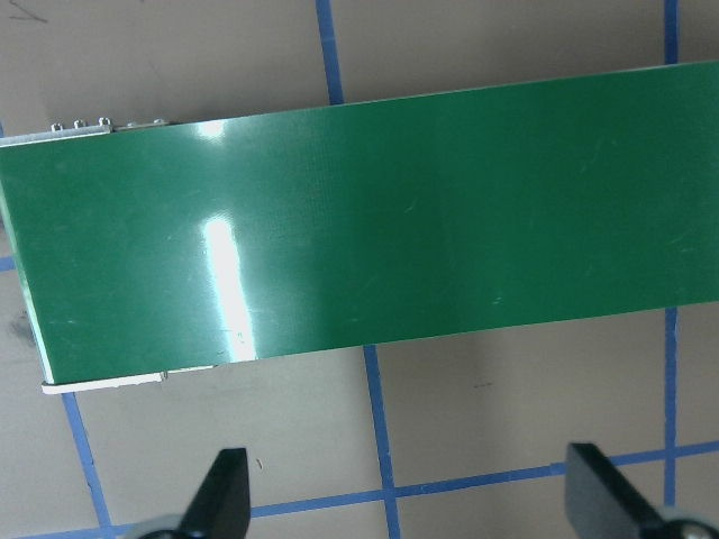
the spot at [401, 122] or the spot at [413, 401] farther away - The spot at [413, 401].
the spot at [366, 65] or the spot at [49, 229] farther away - The spot at [366, 65].
the spot at [588, 402] or the spot at [363, 289] farther away - The spot at [588, 402].
camera-to-spot at [653, 292] distance - 34 cm.
